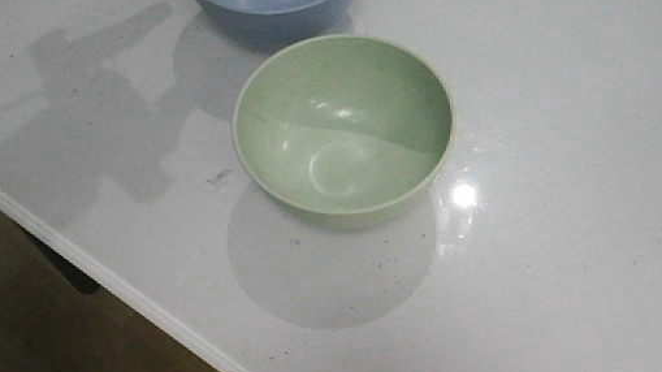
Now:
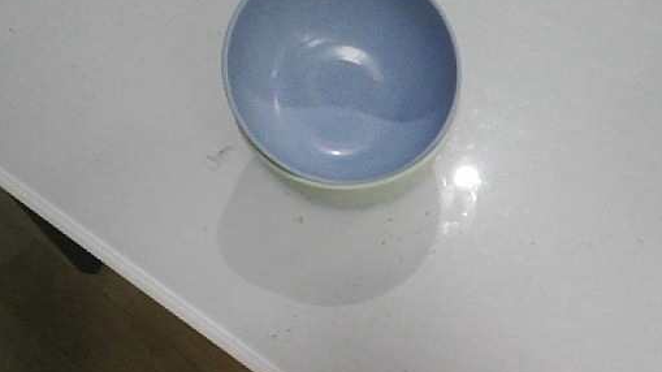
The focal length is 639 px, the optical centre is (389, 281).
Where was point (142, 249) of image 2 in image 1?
[140, 272]
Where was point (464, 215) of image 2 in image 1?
[460, 237]
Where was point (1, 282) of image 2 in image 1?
[0, 303]
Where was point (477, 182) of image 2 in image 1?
[473, 205]
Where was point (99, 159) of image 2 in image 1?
[98, 183]
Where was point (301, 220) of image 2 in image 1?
[298, 243]
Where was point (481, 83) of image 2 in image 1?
[476, 107]
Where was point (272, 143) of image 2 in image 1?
[269, 167]
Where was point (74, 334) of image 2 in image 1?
[72, 355]
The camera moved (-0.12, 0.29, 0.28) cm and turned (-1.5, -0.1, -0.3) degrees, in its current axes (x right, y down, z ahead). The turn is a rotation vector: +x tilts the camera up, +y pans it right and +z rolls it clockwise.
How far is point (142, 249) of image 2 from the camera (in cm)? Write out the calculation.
Same point in image 1: (140, 272)
Lens distortion: small
With the camera's turn undone = (140, 272) rotated by (1.5, 0.1, 0.3) degrees = (141, 254)
Disparity in y = 254 - 249 = 5 px, too small to triangulate
Depth ≈ 40.2 cm
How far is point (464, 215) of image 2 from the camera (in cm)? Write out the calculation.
Same point in image 1: (460, 237)
Lens distortion: small
With the camera's turn undone = (460, 237) rotated by (1.5, 0.1, 0.3) degrees = (462, 221)
Disparity in y = 221 - 215 = 6 px, too small to triangulate
Depth ≈ 41.3 cm
